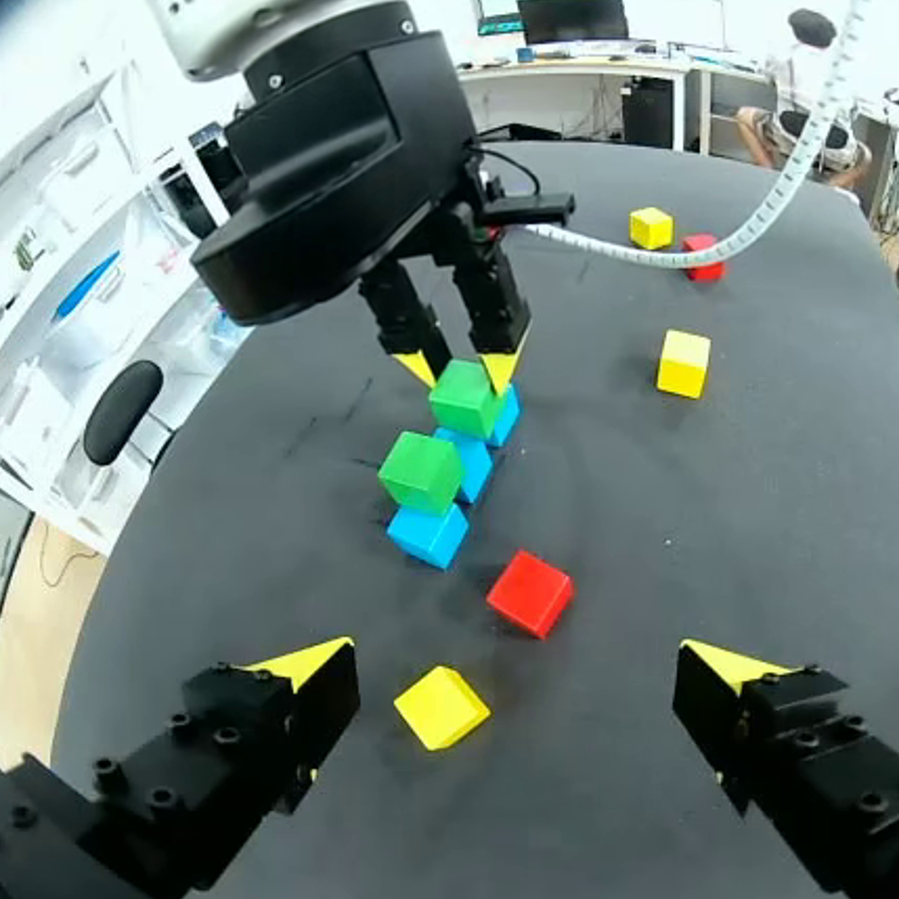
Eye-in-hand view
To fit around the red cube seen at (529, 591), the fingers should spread 33 millimetres.
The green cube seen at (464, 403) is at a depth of 223 millimetres.
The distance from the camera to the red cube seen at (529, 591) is 206 millimetres.
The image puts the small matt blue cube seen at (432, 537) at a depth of 226 millimetres.
